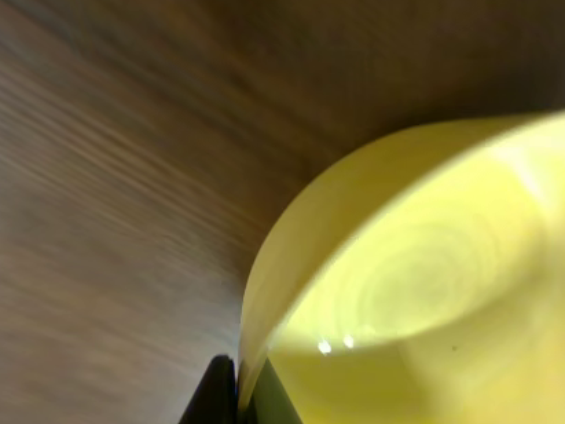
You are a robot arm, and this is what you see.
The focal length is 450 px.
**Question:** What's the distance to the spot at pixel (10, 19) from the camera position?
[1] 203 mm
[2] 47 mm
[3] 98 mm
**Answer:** 3

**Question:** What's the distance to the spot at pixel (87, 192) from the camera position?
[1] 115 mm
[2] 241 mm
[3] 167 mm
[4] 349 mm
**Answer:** 1

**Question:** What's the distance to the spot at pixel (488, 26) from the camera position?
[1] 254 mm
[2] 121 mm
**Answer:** 2

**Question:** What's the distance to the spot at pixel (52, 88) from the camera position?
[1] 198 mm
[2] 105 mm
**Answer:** 2

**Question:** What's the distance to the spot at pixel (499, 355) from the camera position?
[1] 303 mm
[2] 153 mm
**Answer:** 2

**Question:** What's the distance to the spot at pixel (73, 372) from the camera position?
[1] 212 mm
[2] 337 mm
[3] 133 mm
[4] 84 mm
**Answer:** 3

